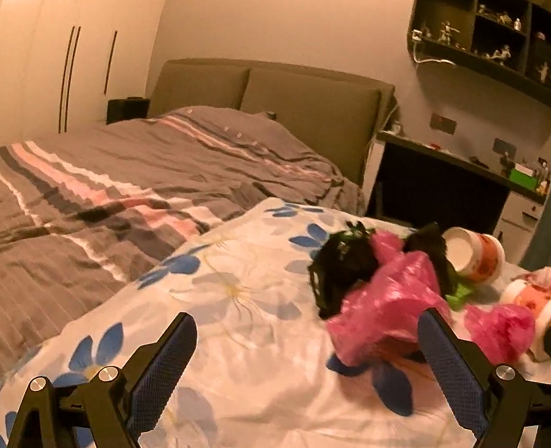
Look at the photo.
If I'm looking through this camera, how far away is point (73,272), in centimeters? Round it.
40 centimeters
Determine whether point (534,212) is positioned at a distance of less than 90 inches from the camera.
Yes
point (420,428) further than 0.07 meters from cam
Yes
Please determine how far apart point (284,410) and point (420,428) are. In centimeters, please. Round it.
9 centimeters
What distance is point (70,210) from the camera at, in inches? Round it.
23 inches
